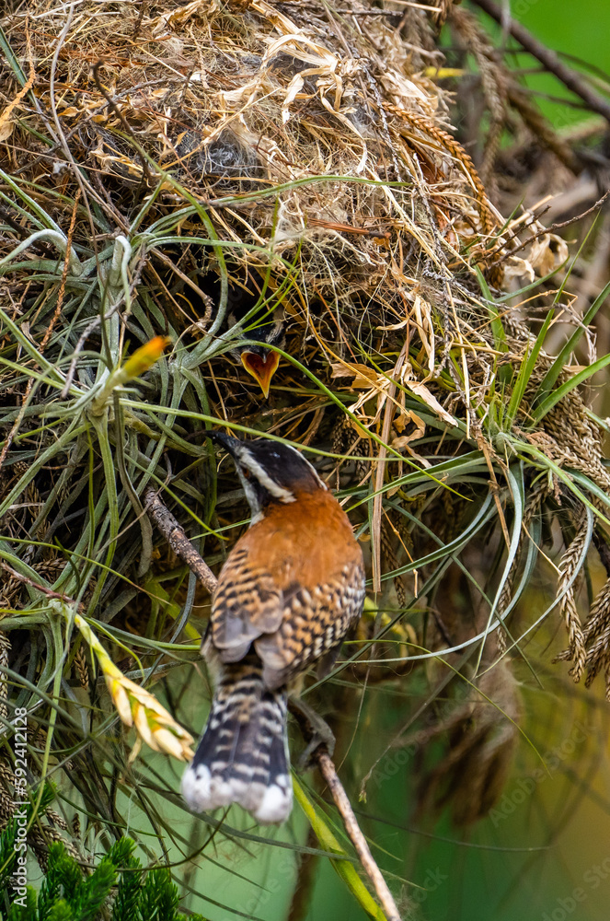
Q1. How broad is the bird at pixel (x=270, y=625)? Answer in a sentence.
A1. I'd say 5.8 cm.

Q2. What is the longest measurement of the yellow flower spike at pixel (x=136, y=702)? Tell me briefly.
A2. close to 7.0 cm

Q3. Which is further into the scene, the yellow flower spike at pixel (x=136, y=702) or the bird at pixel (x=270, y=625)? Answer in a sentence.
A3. The bird is further away.

